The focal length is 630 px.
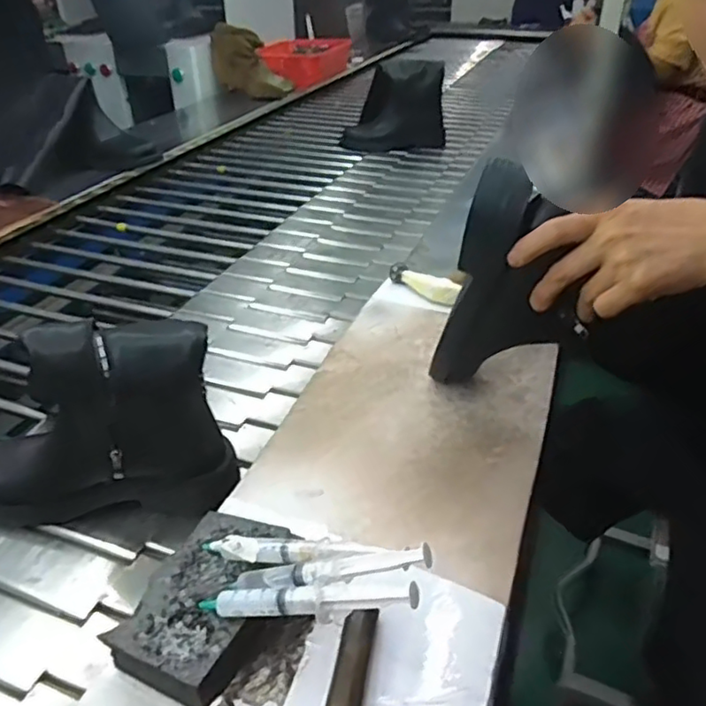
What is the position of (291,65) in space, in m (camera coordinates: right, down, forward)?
(-0.209, -0.977, 2.131)

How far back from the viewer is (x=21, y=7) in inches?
66.12

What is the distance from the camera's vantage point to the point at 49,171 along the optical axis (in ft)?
4.320

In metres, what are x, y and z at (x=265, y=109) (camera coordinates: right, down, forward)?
(-0.286, -0.799, 2.054)

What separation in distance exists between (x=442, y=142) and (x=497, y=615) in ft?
4.699

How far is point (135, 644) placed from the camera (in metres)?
0.409

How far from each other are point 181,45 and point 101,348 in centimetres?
173.5

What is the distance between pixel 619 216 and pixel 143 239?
100.4cm

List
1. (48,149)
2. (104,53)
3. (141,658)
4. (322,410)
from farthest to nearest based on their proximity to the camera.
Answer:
(104,53) > (48,149) > (322,410) > (141,658)

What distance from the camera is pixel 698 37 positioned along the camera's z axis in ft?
2.021

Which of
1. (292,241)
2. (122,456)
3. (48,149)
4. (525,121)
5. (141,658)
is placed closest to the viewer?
(141,658)

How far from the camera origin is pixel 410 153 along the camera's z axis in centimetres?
165.7

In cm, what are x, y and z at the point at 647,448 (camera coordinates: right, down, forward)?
(39.5, 12.9, 84.0)

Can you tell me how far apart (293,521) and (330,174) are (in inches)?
43.65

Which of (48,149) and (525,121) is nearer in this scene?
(48,149)

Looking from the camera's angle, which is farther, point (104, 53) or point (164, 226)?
point (104, 53)

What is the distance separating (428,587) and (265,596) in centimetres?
13.7

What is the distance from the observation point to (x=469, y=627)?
0.453 meters

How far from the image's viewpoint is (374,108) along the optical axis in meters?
1.655

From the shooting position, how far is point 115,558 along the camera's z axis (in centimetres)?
57.3

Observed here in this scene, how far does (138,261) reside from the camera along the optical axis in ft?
3.790

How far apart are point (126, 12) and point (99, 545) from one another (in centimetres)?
177.0

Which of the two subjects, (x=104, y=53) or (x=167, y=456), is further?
(x=104, y=53)
